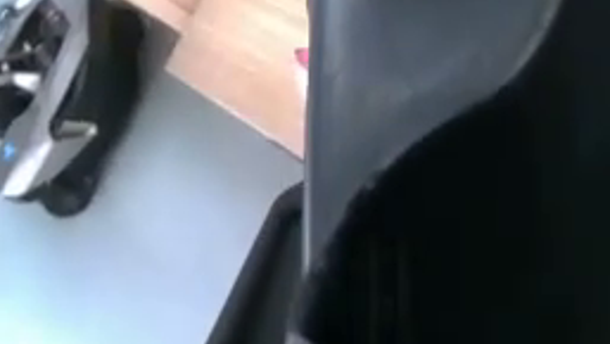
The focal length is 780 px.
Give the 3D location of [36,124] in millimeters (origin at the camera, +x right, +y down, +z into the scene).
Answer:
(-663, -114, 2040)

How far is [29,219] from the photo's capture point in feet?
7.57

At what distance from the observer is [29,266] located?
7.230ft

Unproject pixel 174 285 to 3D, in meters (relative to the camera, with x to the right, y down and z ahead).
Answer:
(-0.292, 0.263, 1.796)

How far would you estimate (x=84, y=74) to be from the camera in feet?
6.78

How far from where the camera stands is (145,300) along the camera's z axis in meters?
1.84

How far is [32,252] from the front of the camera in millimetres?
2231

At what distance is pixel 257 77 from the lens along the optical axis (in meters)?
0.72

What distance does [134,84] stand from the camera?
2.24 meters

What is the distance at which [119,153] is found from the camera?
214.8 cm

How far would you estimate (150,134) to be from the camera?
82.48 inches
